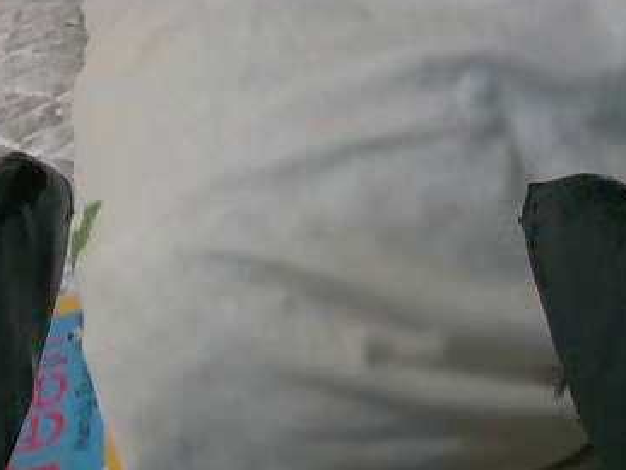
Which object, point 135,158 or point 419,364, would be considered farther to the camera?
point 135,158

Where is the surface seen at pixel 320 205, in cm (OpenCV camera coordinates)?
(0.2, -1.0, 24.1)

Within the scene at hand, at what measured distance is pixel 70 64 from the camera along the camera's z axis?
2.498 feet

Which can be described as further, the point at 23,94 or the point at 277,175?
the point at 23,94

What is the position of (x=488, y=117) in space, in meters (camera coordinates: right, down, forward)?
(0.059, -0.040, 0.239)

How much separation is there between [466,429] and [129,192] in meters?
0.158

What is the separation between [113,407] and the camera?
10.50 inches

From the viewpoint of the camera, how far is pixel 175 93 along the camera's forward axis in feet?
1.020

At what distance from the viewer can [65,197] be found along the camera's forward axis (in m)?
0.101

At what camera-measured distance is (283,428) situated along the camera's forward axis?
0.793 feet

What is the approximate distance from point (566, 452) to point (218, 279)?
0.141 metres

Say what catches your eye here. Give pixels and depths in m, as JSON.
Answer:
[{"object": "pillow", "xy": [421, 243], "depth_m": 0.235}]

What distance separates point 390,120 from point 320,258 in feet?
0.180

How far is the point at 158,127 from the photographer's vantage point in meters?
0.302

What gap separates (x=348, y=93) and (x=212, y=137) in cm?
5.7

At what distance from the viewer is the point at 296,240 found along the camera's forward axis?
0.240 m

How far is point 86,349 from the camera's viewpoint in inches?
11.28
